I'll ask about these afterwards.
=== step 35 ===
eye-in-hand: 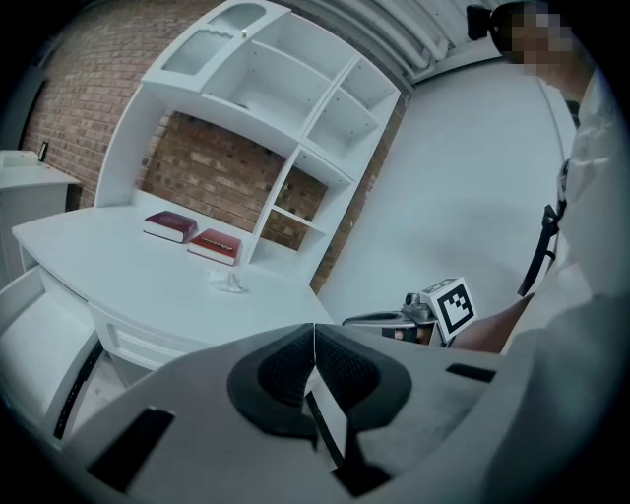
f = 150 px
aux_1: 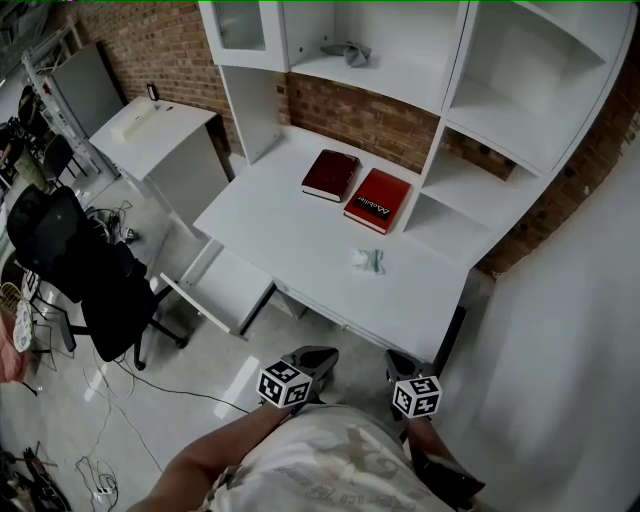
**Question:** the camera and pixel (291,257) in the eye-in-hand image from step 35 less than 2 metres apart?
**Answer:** yes

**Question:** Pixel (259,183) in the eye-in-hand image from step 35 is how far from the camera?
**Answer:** 0.728 metres

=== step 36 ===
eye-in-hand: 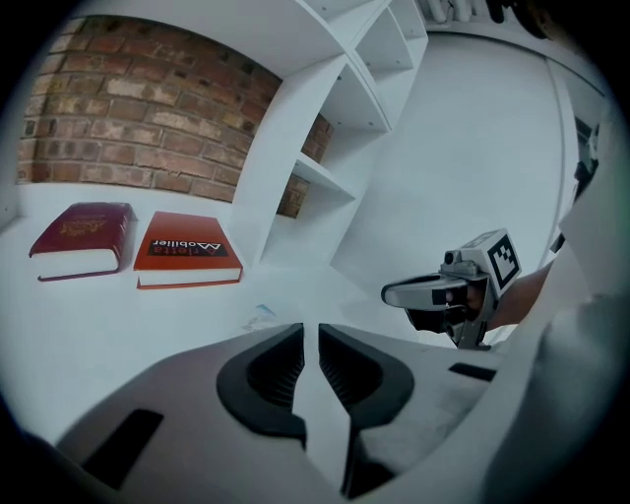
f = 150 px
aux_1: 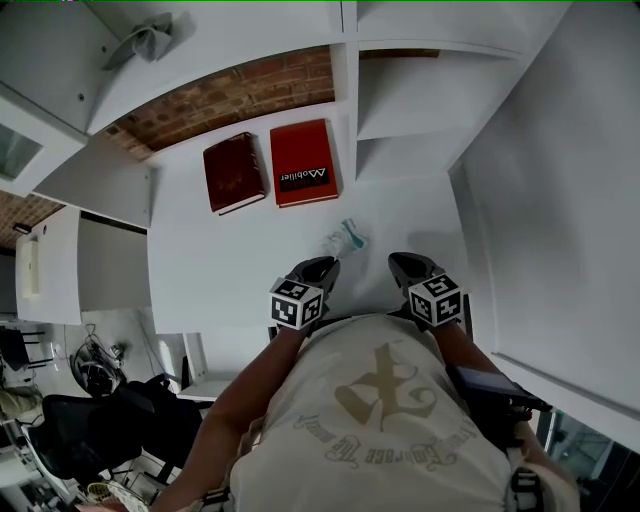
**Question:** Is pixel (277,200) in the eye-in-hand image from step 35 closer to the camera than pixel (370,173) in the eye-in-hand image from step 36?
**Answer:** no

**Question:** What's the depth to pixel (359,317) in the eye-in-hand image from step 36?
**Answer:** 0.317 metres

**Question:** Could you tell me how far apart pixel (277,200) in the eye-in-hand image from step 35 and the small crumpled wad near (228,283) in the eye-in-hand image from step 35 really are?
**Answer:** 0.575 metres

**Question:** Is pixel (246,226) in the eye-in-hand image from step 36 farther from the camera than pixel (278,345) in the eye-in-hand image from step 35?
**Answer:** yes

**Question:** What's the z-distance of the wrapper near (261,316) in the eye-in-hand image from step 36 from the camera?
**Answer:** 0.215 metres

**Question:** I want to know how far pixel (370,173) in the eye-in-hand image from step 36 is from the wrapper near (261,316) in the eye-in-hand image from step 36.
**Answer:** 0.487 metres

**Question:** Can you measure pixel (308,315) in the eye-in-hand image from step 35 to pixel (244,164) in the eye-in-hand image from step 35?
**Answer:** 0.770 metres

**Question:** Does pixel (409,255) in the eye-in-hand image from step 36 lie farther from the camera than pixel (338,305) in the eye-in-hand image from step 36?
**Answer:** yes

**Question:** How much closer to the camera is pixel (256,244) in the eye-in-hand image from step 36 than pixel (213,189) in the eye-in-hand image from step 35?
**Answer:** 0.349 metres

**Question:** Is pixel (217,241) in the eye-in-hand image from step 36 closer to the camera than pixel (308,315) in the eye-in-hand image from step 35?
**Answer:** yes

